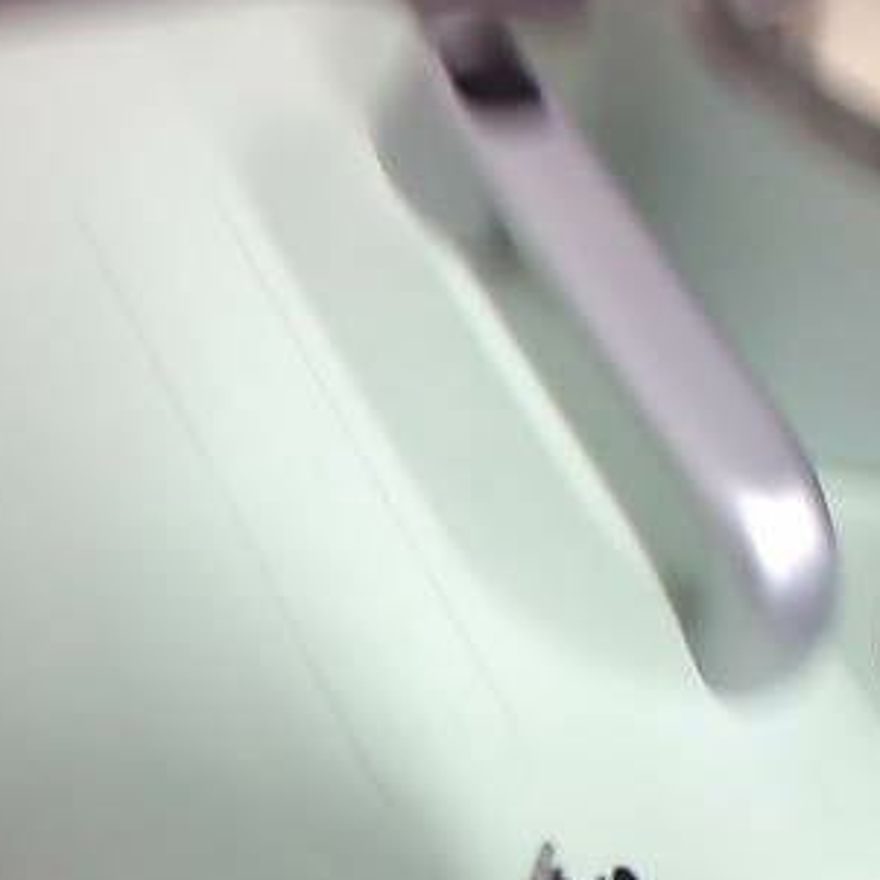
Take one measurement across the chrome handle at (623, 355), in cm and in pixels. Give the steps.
Actual size ~ 13.5 cm
Edge pixels: (435, 52), (808, 653)
Size in pixels = sqrt((808 - 435)**2 + (653 - 52)**2) = 707 px
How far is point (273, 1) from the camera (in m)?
0.31
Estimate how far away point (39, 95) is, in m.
0.28
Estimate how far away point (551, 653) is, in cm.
24.2
